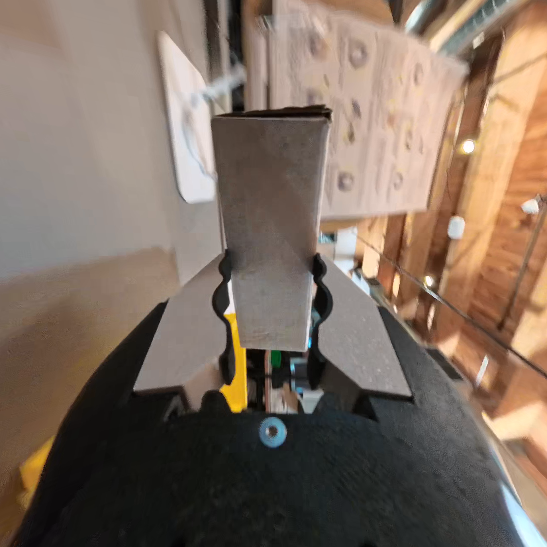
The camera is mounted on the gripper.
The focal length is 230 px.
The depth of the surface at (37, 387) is 175mm.
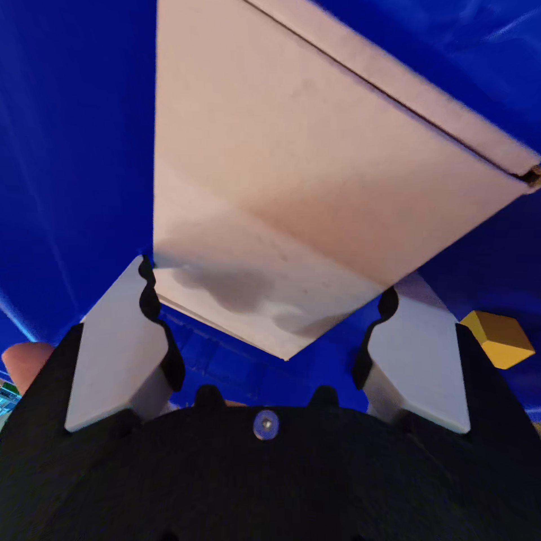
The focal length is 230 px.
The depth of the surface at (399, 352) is 71mm.
